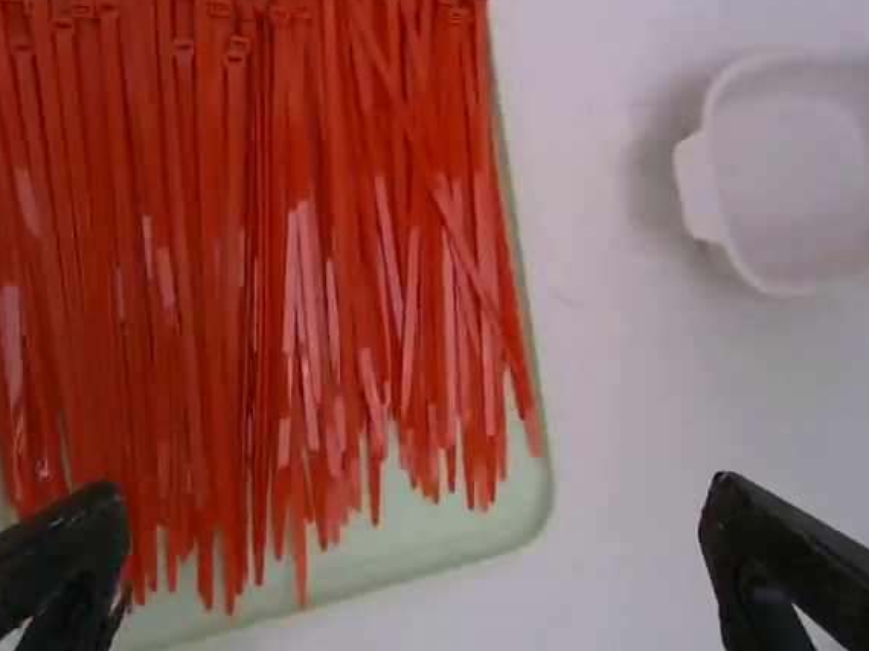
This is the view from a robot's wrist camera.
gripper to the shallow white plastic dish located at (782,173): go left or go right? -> Right
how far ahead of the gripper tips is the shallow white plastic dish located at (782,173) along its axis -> About 32.3 centimetres
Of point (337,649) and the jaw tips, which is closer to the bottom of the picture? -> Point (337,649)
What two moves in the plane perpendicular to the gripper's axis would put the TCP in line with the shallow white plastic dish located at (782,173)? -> Right by 24.8 centimetres, down by 3.0 centimetres
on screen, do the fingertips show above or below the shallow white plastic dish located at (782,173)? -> Below
